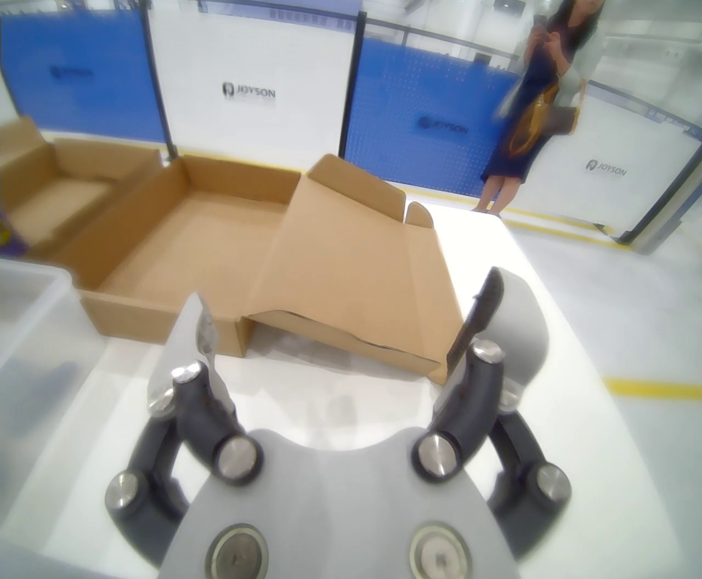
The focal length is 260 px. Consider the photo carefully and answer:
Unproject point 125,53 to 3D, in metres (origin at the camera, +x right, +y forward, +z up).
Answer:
(-1.624, 1.788, 1.705)

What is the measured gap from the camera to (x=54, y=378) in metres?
0.20

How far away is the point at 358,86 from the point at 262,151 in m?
0.95

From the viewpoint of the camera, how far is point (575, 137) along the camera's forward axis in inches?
80.45

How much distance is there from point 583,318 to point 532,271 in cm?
184.3

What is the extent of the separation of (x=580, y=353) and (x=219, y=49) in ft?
8.34

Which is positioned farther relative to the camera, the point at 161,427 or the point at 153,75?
the point at 153,75

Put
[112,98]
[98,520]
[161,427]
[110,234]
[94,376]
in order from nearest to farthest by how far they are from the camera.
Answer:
[161,427] → [98,520] → [94,376] → [110,234] → [112,98]

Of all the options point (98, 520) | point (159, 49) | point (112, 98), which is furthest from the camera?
point (112, 98)

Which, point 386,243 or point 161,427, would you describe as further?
point 386,243

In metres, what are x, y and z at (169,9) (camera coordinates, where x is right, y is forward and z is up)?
(-1.176, 1.606, 1.851)

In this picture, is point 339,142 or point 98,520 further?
point 339,142

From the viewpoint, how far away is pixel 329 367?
28.8 centimetres

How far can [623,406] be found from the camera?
4.261 ft

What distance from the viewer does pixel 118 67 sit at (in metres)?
1.86

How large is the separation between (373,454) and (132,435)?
26.5cm

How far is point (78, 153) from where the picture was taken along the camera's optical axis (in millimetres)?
440

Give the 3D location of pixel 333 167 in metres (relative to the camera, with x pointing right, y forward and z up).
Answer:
(-0.017, 0.449, 0.194)

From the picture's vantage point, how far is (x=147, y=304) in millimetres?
234

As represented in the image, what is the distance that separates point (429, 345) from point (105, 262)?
1.371 ft

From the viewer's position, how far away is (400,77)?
1807 mm

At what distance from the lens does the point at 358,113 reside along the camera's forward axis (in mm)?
1988

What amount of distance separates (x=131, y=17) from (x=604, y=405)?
9.888 feet
